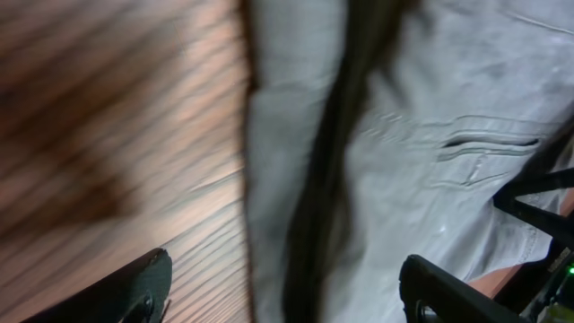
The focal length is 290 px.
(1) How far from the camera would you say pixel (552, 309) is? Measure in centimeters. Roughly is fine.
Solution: 36 centimeters
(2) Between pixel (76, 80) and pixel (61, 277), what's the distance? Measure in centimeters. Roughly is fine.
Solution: 7 centimeters
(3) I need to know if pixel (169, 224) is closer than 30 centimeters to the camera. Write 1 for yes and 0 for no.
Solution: 1
